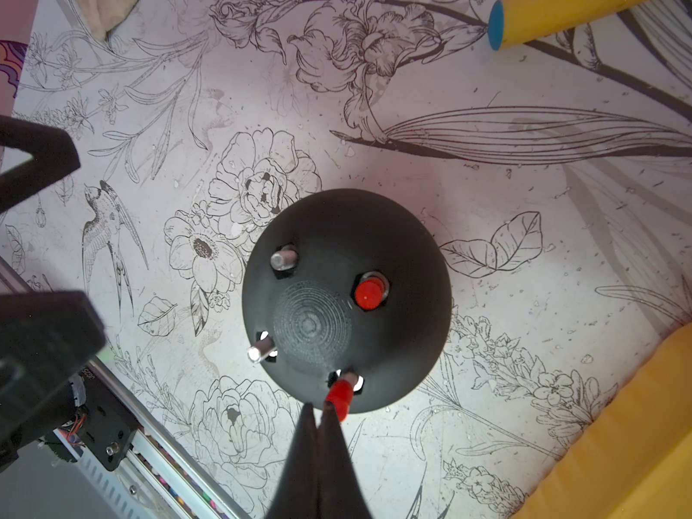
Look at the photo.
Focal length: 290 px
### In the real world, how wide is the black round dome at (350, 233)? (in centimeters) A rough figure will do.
10 cm

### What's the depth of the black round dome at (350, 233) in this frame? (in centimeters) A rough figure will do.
13 cm

